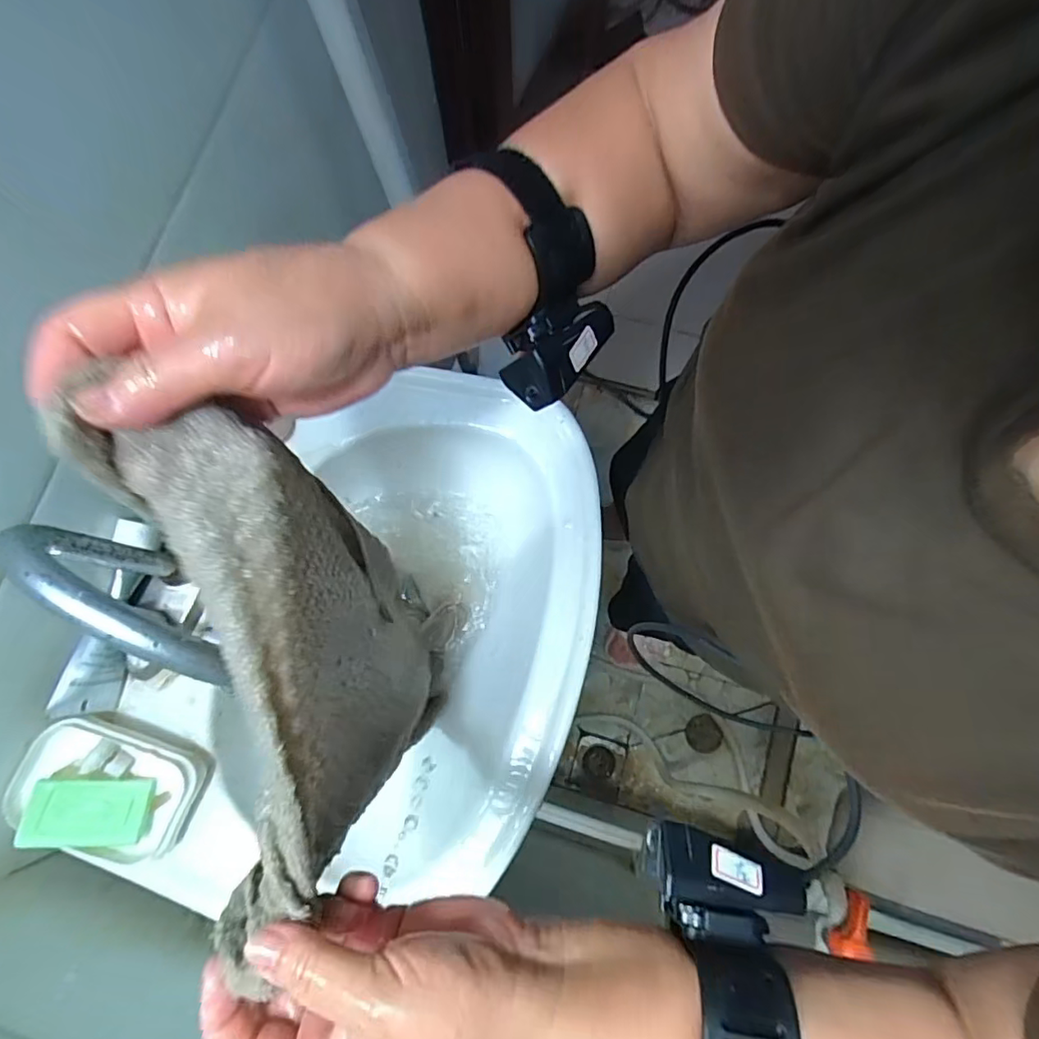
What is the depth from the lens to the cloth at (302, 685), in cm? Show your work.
Opposite edges: (73, 374), (269, 992)
True size parallel to the image plane ≈ 39.8 cm
Apparent size = √((269 − 73)² + (992 − 374)²) = 648 px
Focal length ≈ 550 px
Depth = focal length × true size ÷ apparent size = 550 × 39.8 ÷ 648 = 33.8 cm
